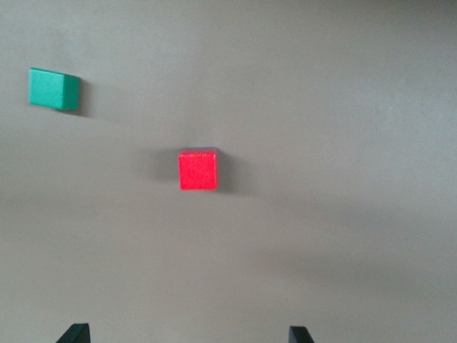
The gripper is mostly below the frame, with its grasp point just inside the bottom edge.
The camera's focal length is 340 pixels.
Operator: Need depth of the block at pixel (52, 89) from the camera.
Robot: Roughly 469 millimeters from the viewpoint.
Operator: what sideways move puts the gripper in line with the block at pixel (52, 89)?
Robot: Approximately 213 millimeters to the left.
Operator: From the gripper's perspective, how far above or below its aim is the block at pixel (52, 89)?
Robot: About 193 millimeters up.
